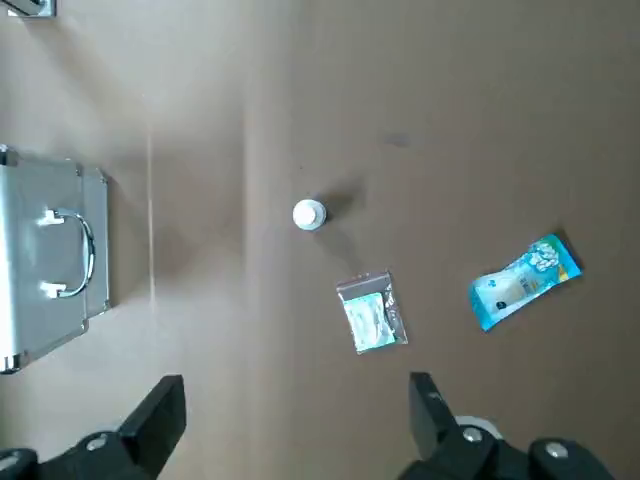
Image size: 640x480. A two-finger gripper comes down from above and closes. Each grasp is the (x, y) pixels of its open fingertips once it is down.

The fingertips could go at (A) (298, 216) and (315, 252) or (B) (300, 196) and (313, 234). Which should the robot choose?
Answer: B

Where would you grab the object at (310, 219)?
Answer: [[306, 193], [311, 236]]

